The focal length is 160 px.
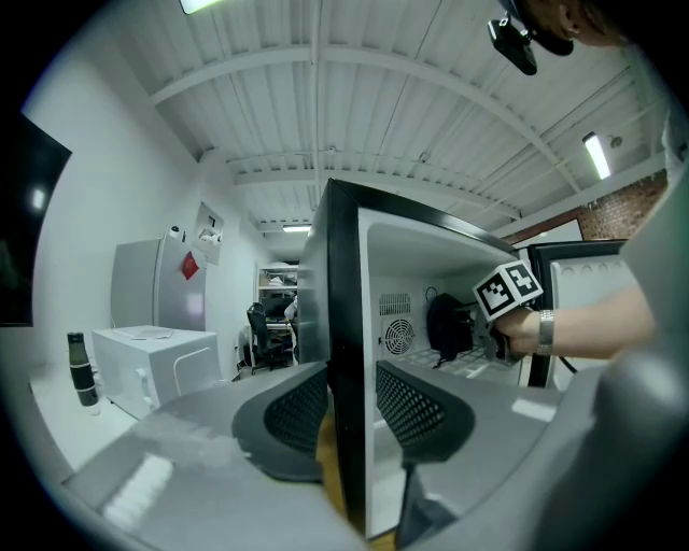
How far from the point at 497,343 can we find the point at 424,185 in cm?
271.0

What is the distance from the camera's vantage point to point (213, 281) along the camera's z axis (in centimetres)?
161.2

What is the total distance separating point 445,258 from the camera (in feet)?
0.739

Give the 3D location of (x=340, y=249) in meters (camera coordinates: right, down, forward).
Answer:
(-0.007, -0.020, 0.103)

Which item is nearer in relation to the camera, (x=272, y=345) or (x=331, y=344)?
(x=331, y=344)

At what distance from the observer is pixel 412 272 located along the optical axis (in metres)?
0.334

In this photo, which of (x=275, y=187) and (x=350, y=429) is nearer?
(x=350, y=429)

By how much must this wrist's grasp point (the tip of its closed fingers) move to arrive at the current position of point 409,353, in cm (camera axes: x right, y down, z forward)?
(13.0, 12.0, 24.5)

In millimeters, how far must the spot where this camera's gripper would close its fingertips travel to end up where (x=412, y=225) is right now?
113

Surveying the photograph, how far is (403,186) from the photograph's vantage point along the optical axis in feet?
7.079

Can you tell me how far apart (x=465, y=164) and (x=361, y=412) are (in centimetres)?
287.3

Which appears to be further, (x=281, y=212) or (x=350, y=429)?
(x=281, y=212)

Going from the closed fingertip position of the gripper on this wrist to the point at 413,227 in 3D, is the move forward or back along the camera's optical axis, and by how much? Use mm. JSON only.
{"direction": "forward", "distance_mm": 23}

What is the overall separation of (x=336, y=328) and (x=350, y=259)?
45 mm

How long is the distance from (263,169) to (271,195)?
0.619 meters

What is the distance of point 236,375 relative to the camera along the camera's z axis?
201.0cm

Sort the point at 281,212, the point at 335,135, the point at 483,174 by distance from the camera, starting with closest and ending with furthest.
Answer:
the point at 335,135
the point at 483,174
the point at 281,212

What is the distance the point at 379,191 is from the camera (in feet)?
0.393

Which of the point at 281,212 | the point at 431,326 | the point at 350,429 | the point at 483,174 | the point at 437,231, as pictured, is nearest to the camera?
the point at 350,429

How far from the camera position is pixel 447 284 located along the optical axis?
419mm

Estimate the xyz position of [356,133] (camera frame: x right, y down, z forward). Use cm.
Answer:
(6.1, -164.2, 144.9)

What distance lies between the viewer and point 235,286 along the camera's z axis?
2195 mm

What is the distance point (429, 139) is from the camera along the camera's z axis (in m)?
1.438

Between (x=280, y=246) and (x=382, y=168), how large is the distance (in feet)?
9.643

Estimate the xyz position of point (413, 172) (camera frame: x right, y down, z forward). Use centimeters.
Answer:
(92.2, -159.5, 205.1)

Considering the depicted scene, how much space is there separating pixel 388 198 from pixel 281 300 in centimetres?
338.1

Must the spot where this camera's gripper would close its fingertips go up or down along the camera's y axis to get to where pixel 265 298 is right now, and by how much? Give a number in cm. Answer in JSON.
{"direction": "down", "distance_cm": 31.4}
